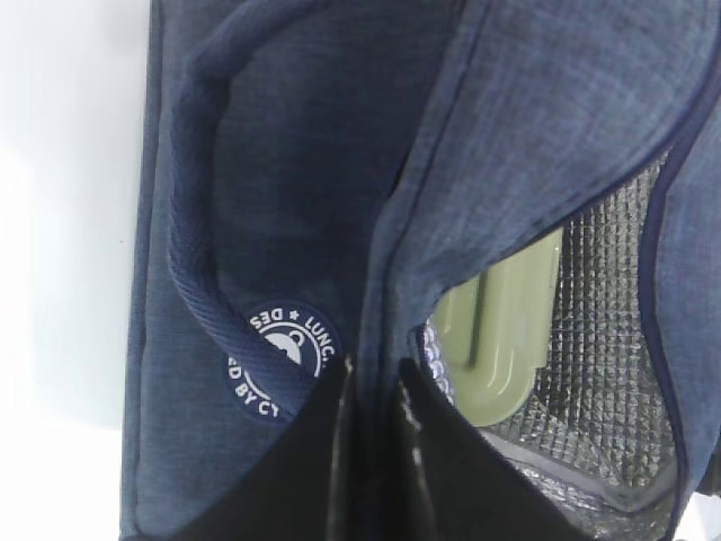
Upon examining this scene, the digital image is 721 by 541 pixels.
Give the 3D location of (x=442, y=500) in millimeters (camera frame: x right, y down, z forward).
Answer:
(10, 31, 69)

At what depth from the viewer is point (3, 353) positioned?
21.2 cm

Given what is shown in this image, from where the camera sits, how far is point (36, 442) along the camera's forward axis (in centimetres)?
21.9

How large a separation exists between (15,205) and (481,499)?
21.0 cm

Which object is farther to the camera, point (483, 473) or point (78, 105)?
point (78, 105)

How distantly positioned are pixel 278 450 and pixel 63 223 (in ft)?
0.590

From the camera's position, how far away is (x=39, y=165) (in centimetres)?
21.6

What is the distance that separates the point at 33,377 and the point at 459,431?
0.195 meters

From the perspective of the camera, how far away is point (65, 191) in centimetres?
22.2

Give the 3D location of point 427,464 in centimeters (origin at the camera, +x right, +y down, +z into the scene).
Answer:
(0.9, 3.0, 7.9)

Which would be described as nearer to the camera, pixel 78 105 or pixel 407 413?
pixel 407 413

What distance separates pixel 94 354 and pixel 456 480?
7.83 inches

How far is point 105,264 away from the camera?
231 mm

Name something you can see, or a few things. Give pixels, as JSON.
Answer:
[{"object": "lunch box", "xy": [501, 327]}]

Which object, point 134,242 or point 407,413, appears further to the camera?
point 134,242

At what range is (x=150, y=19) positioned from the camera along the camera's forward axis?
229mm

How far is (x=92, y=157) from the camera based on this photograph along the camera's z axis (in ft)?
0.744

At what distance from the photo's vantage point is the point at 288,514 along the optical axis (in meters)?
0.065
